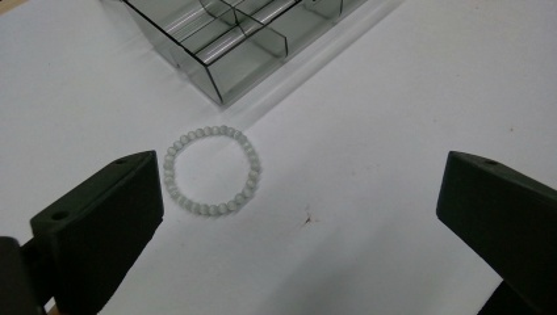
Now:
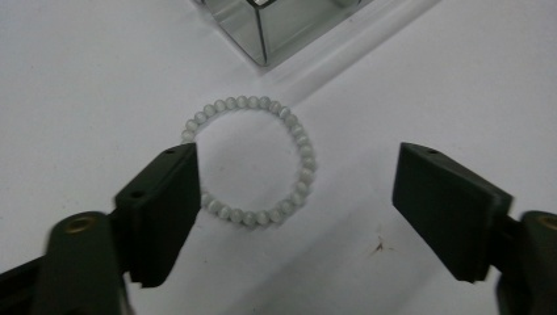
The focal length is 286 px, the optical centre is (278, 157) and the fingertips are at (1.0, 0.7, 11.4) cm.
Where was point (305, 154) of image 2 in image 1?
[252, 161]
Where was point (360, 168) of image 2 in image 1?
[294, 166]
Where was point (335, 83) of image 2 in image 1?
[275, 110]
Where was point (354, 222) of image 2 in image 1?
[289, 205]
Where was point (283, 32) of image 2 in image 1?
[231, 80]
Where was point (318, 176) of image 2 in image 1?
[263, 176]
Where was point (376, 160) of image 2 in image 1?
[306, 160]
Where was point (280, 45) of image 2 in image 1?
[228, 88]
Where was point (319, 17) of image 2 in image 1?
[261, 67]
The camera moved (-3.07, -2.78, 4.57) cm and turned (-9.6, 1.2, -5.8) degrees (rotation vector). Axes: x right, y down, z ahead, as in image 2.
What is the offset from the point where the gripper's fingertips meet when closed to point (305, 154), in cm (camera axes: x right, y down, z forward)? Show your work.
In image 1: (252, 161)
Lens distortion: small
Without the rotation = (252, 161) rotated by (9.6, -1.2, 5.8) degrees = (248, 110)
Shift in x = 248 - 305 = -57 px
Pixels from centre = 248 - 278 = -30 px
Depth = (focal length * move right - pixels from centre * move ahead) / shift = (286 * (-3.07) - (-30) * 4.57) / (-57) = (-878.02 - (-137.1)) / (-57) = -740.92 / (-57) = 13.0 cm
Right of the camera = (x - centre x) * depth / focal length = (305 - 278) * 13.0 / 286 = 1.2 cm
Down from the camera = (y - centre y) * depth / focal length = (154 - 157) * 13.0 / 286 = -0.1 cm
Offset = (right, down, depth) - fingertips = (1.2, -0.1, 13.0) - (1.0, 0.7, 11.4) = (0.2, -0.8, 1.6) cm
Between the fingers? no
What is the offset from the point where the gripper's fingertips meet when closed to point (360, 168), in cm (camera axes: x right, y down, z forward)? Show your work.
In image 1: (294, 166)
Lens distortion: small
Without the rotation = (294, 166) rotated by (9.6, -1.2, 5.8) degrees = (290, 119)
Shift in x = 290 - 360 = -70 px
Pixels from centre = 290 - 278 = 12 px
Depth = (focal length * move right - pixels from centre * move ahead) / shift = (286 * (-3.07) - 12 * 4.57) / (-70) = (-878.02 - 54.84) / (-70) = -932.86 / (-70) = 13.3 cm
Right of the camera = (x - centre x) * depth / focal length = (360 - 278) * 13.3 / 286 = 3.8 cm
Down from the camera = (y - centre y) * depth / focal length = (168 - 157) * 13.3 / 286 = 0.5 cm
Offset = (right, down, depth) - fingertips = (3.8, 0.5, 13.3) - (1.0, 0.7, 11.4) = (2.8, -0.2, 1.9) cm
Between the fingers? no
